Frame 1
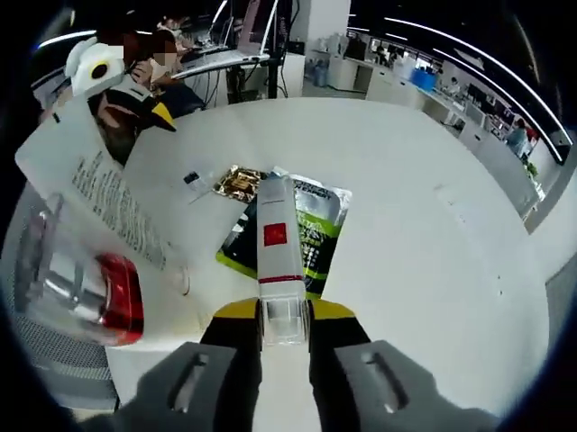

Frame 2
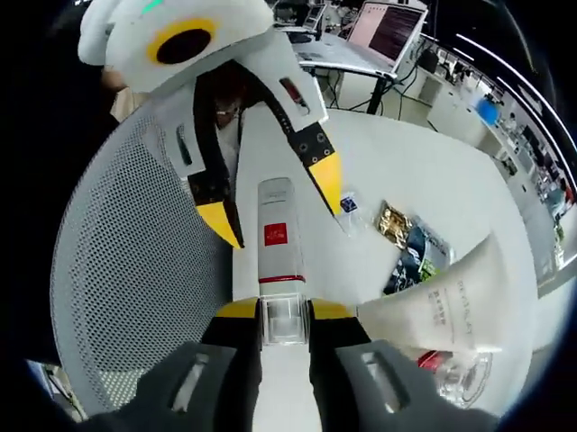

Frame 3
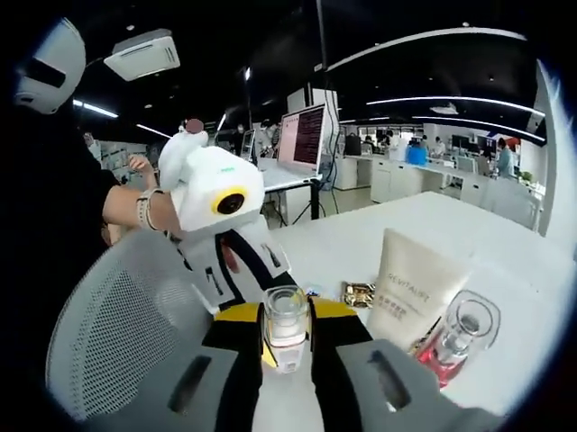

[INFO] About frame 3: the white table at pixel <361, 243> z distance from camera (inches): 17.5
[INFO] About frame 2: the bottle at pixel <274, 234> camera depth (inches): 4.9
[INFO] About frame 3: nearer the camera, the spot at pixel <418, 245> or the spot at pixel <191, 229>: spot at pixel <418, 245>
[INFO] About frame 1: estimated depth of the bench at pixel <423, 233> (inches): 8.8
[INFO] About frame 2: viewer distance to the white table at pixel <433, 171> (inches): 13.4
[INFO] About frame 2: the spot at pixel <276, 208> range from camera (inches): 5.3
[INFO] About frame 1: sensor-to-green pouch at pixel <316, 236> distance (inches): 8.2
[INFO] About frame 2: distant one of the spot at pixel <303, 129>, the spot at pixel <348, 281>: spot at pixel <348, 281>
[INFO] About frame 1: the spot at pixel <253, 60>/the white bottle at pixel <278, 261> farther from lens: spot at pixel <253, 60>
